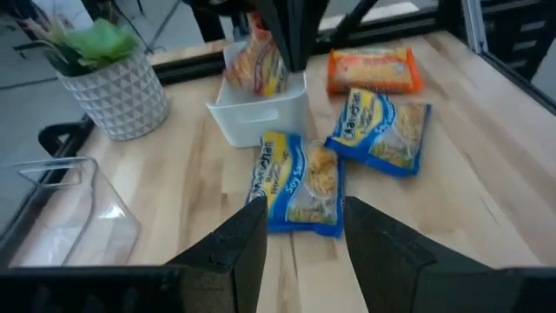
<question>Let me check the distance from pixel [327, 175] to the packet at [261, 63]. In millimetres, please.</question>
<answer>Approx. 221 millimetres.</answer>
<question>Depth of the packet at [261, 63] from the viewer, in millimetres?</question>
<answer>Approx. 443 millimetres.</answer>
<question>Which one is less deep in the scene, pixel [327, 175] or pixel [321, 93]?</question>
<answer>Pixel [327, 175].</answer>
